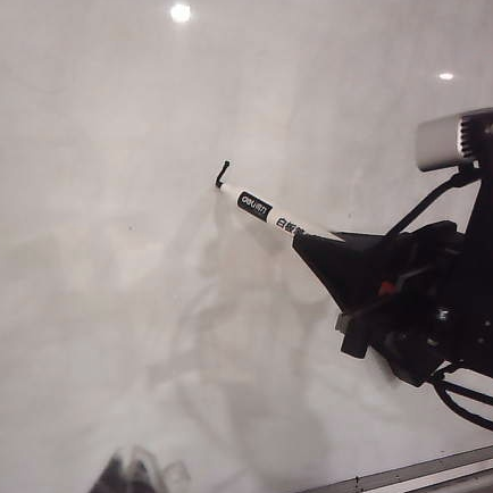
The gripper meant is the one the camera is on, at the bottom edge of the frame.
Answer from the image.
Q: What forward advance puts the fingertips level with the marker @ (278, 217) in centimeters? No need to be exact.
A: 28
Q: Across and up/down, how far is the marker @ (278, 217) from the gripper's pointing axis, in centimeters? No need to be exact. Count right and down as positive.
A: +8, +7
